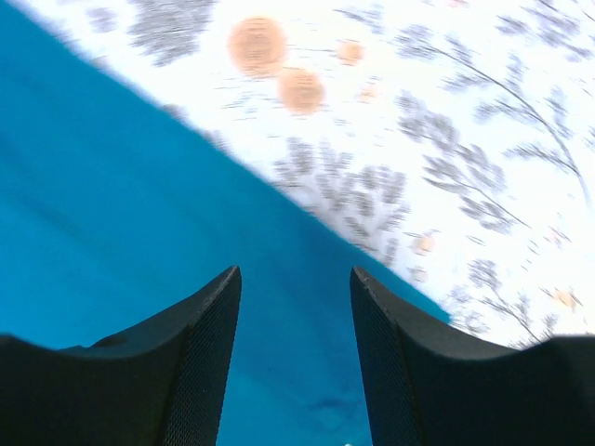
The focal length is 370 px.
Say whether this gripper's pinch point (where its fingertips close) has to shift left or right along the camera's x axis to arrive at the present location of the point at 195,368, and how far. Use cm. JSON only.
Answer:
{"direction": "left", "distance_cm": 2.2}

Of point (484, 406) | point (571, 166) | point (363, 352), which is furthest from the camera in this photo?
point (571, 166)

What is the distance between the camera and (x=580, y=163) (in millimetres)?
214

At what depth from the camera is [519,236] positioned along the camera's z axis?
0.716 ft

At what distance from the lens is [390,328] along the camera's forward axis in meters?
0.086

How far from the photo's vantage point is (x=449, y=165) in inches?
8.65

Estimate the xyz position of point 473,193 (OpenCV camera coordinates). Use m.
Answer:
(0.106, -0.020, 0.219)

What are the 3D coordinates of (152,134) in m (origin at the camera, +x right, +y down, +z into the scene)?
(-0.091, -0.058, 0.228)

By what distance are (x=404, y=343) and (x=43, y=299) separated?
0.251 m

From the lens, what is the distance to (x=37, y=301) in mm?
239

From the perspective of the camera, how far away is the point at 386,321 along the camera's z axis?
3.52 inches

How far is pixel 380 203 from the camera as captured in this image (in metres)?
0.224

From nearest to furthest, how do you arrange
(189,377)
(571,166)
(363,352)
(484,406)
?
(484,406) → (189,377) → (363,352) → (571,166)

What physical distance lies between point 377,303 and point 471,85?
17.6cm

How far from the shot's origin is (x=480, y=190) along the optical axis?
21.9 cm

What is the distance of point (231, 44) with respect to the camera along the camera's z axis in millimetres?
227

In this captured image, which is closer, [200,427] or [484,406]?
[484,406]

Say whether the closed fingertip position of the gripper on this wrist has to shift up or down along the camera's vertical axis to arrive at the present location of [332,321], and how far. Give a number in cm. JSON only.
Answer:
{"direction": "down", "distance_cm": 3.8}

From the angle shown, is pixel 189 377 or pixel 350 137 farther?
pixel 350 137

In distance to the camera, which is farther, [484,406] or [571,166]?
[571,166]

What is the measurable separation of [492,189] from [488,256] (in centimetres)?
4.1

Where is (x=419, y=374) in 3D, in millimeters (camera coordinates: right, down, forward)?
(21, 26, 63)

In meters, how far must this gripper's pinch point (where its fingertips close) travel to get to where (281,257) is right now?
0.076

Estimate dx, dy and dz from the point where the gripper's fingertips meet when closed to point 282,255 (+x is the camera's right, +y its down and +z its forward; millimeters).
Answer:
(-8, -1, 75)

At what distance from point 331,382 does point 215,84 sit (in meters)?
0.199

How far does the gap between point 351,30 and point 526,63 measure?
106 millimetres

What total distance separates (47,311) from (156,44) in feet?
0.618
